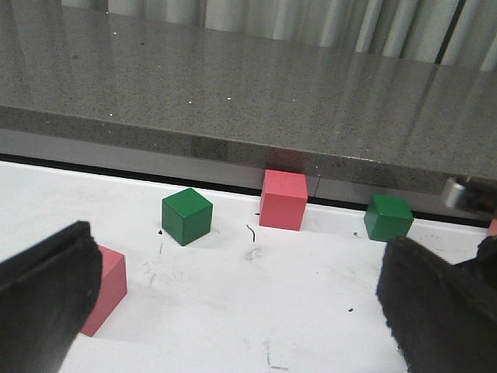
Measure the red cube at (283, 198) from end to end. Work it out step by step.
True size ≈ 8.0 cm
Edge pixels: (280, 228), (287, 172)
Size in pixels = √((287 - 280)² + (228 - 172)²) = 56 px
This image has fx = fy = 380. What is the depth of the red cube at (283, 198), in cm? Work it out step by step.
Distance = focal length · true size / size in pixels = 380 · 8.0 / 56 = 54.3 cm
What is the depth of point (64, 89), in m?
0.613
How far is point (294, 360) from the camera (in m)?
0.382
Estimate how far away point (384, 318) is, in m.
0.438
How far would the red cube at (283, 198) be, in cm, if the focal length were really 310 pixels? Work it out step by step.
Distance = focal length · true size / size in pixels = 310 · 8.0 / 56 = 44.3 cm
